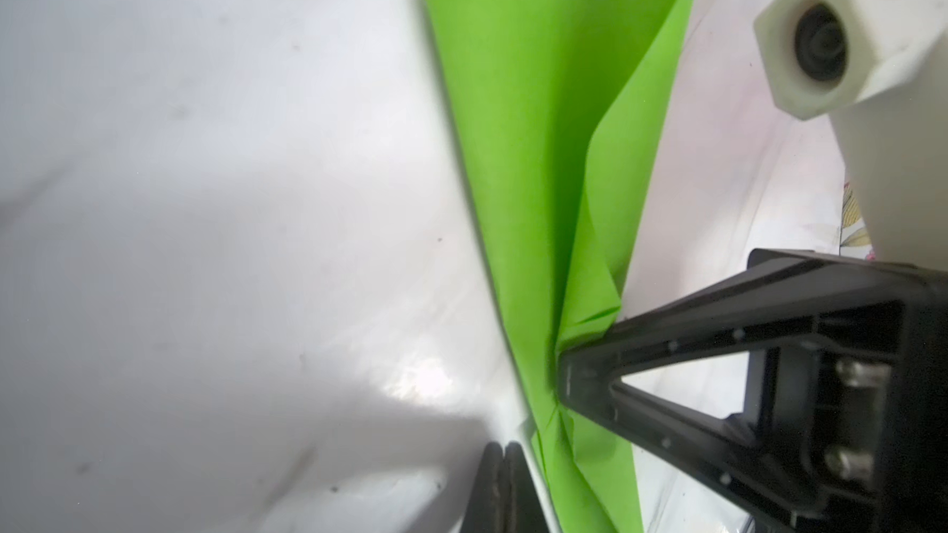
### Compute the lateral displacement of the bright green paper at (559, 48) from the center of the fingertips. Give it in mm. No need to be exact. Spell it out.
Fifteen millimetres to the right.

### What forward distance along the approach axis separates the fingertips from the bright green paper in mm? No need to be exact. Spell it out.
Thirty-seven millimetres.

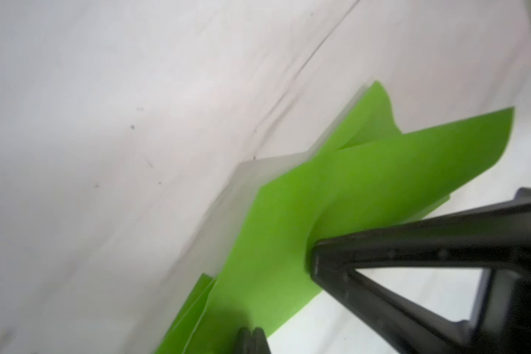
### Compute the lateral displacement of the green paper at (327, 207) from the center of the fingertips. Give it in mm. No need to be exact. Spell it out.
Thirty-five millimetres to the right.

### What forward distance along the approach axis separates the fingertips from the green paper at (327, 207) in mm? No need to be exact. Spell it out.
Thirty-six millimetres.

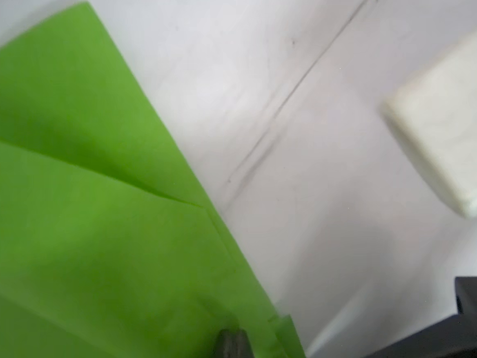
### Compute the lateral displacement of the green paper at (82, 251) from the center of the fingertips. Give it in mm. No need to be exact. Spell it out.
Forty millimetres to the left.

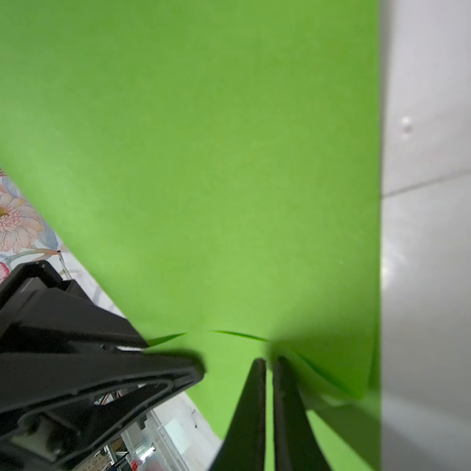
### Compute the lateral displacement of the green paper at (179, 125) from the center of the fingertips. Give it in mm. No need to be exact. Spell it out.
Nineteen millimetres to the left.

